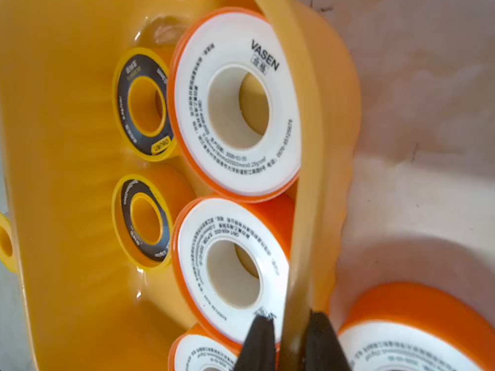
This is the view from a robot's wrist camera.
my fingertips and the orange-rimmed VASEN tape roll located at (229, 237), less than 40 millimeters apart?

No.

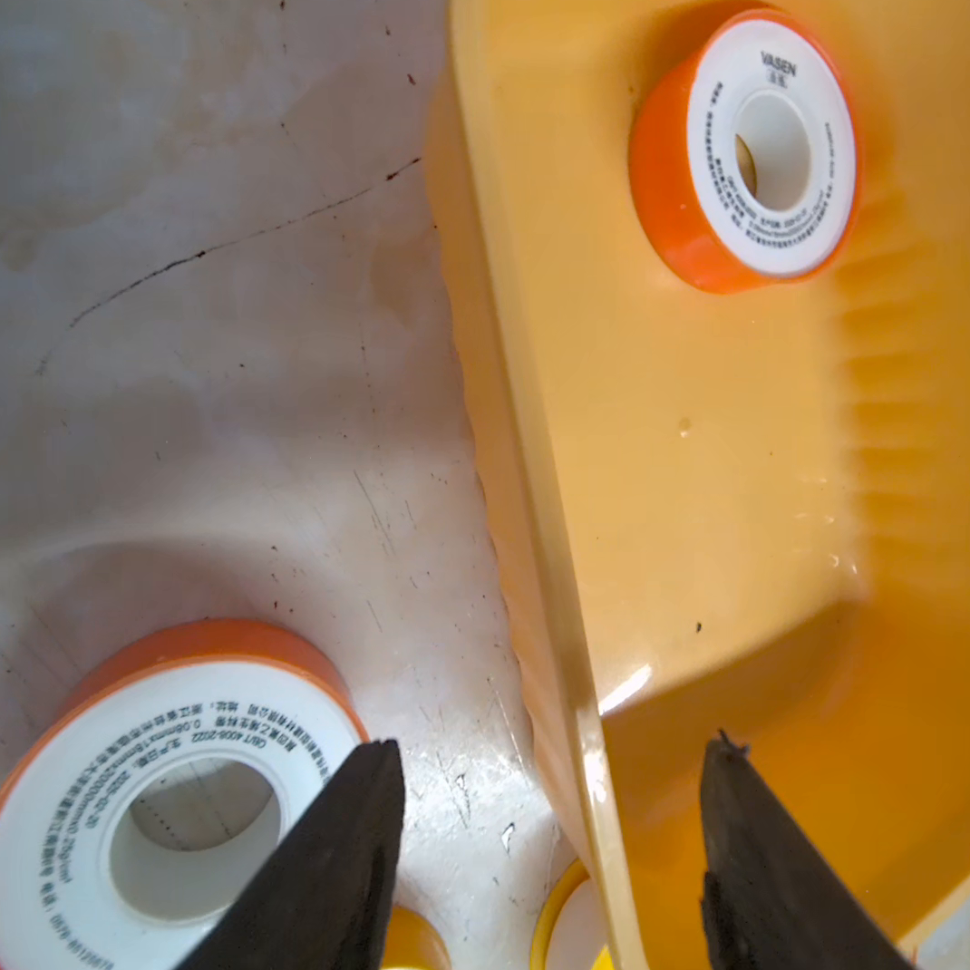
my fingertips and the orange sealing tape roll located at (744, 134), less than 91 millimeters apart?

No.

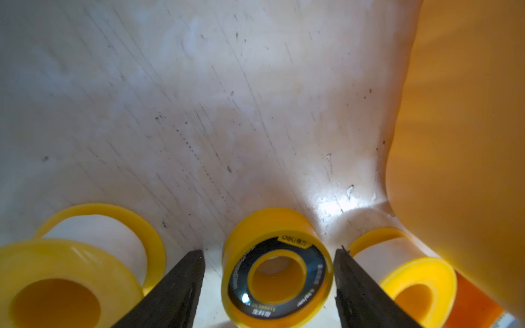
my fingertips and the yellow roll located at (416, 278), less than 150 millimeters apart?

Yes.

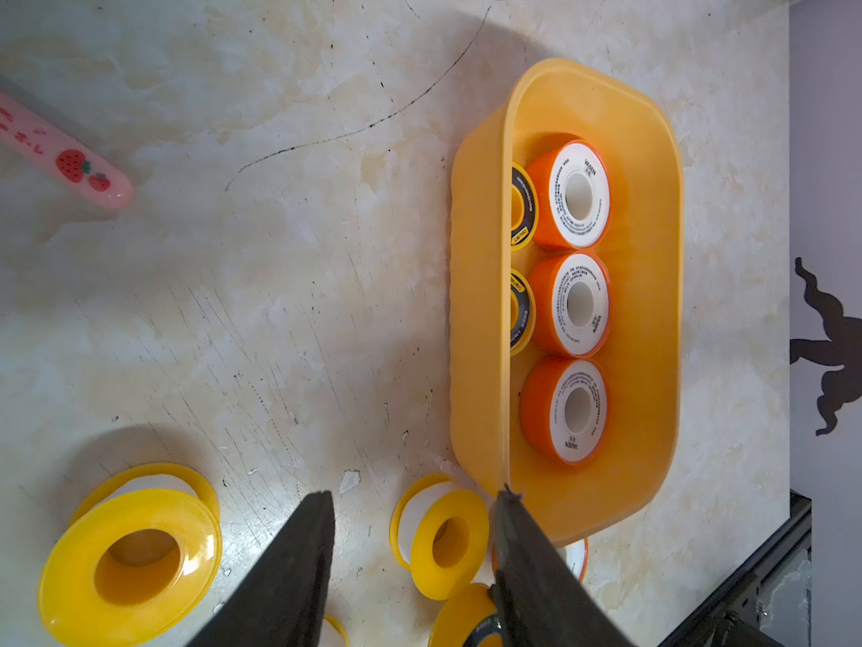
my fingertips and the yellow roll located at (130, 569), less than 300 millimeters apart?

Yes.

